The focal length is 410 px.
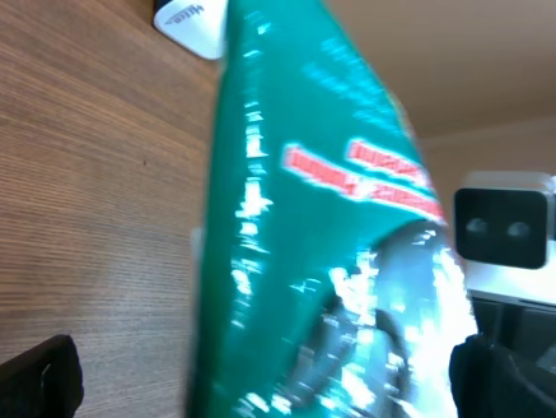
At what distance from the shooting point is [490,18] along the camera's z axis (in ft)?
1.822

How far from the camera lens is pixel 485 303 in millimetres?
193

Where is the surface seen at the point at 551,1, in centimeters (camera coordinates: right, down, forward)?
(34.4, -26.0, 52.0)

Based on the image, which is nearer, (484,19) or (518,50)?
(484,19)

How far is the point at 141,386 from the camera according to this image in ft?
0.980

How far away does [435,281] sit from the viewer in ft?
0.390

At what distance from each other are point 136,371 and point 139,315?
4.0cm

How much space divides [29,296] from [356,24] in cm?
52.3

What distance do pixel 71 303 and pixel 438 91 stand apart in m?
0.697

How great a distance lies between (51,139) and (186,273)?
0.151 m

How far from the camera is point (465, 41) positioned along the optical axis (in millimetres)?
605

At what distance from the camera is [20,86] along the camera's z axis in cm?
24.4

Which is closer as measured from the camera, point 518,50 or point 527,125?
point 518,50

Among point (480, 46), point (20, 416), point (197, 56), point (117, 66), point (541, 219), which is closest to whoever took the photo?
point (20, 416)

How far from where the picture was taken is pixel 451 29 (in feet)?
1.903

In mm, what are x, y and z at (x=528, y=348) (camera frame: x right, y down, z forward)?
(105, 58, 172)

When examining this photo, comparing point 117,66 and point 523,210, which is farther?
point 117,66

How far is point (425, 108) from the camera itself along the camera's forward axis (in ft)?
2.656

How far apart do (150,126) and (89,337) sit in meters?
0.165

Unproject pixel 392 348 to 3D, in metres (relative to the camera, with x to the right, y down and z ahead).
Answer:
(0.031, 0.038, 0.112)

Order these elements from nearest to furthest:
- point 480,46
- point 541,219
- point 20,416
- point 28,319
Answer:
point 20,416
point 541,219
point 28,319
point 480,46

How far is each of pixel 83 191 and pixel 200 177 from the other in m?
0.123

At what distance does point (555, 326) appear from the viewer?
0.578 ft
